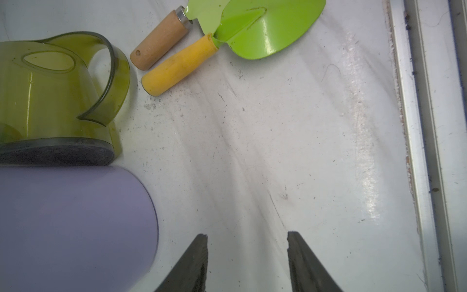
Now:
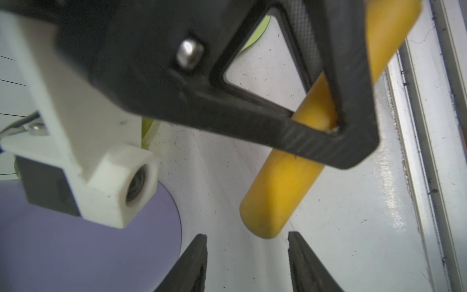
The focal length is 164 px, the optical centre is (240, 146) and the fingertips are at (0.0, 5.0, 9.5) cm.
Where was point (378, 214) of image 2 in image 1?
[377, 214]
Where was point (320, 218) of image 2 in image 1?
[315, 217]
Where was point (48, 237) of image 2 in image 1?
out of view
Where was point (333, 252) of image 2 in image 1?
[327, 254]
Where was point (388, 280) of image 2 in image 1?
[383, 282]
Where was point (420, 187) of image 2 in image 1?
[422, 185]
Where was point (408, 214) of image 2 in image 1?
[408, 214]
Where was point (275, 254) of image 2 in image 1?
[264, 255]
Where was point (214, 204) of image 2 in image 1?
[197, 200]
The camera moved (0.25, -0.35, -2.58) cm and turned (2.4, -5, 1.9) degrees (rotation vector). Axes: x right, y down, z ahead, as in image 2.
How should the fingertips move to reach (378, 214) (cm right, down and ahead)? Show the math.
Match in image 1: (377, 214)
Lens distortion: small
Corrected for the turn = (377, 214) rotated by (-2.4, 5, -1.9) degrees = (409, 223)
Parallax in x = 409 - 378 = 31 px
Pixels from centre = 409 - 240 = 169 px
Depth = (focal length * move right - pixels from centre * move ahead) / parallax = (164 * 0.25 - 169 * (-2.58)) / 31 = (41 - (-436.02)) / 31 = 477.02 / 31 = 15.4 cm
Right of the camera ≈ 13.0 cm
Down from the camera ≈ 6.0 cm
From the fingertips = (right, down, depth) - fingertips = (13.0, 6.0, 15.4) - (0.0, 5.0, 9.5) = (13.0, 1.0, 5.9) cm
Would closing now pinch that exact spot? no
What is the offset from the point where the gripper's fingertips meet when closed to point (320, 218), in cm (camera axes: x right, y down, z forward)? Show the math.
Match in image 1: (315, 217)
Lens distortion: small
Corrected for the turn = (315, 217) rotated by (-2.4, 5, -1.9) degrees = (337, 226)
Parallax in x = 337 - 320 = 17 px
Pixels from centre = 337 - 240 = 97 px
Depth = (focal length * move right - pixels from centre * move ahead) / parallax = (164 * 0.25 - 97 * (-2.58)) / 17 = (41 - (-250.26)) / 17 = 291.26 / 17 = 17.1 cm
Right of the camera ≈ 8.3 cm
Down from the camera ≈ 6.9 cm
From the fingertips = (right, down, depth) - fingertips = (8.3, 6.9, 17.1) - (0.0, 5.0, 9.5) = (8.3, 1.9, 7.6) cm
Would closing now pinch that exact spot? no
